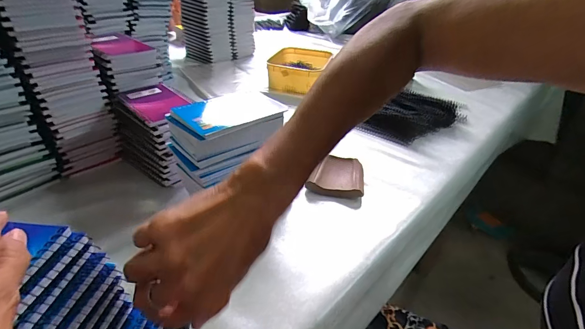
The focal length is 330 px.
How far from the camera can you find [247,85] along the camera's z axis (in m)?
0.940

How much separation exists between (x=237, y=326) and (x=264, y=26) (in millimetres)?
1468

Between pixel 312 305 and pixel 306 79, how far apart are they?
2.078ft

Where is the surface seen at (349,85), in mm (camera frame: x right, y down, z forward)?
(47, -65, 272)

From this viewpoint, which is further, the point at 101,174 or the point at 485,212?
the point at 485,212

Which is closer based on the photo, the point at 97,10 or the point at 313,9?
the point at 97,10

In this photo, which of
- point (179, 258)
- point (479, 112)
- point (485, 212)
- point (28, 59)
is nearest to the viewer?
point (179, 258)

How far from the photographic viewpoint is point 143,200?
496mm

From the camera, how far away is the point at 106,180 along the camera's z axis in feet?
1.689

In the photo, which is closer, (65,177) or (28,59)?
(28,59)

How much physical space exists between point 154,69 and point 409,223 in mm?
484

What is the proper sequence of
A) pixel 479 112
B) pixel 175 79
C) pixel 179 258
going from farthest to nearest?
pixel 175 79 > pixel 479 112 > pixel 179 258

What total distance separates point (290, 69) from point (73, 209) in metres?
0.577

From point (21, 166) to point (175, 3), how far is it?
918mm

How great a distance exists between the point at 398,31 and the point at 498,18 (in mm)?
77

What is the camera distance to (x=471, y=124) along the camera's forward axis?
2.568ft

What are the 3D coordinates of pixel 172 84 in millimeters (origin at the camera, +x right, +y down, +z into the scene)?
(-328, -218, 897)

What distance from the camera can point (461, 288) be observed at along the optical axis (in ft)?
4.855

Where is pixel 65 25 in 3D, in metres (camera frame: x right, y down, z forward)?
(-0.307, -0.188, 0.445)

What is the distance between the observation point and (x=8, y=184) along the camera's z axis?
0.463 meters

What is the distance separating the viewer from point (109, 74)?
0.516 m

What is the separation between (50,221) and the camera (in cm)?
45.3

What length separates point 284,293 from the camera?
1.179ft
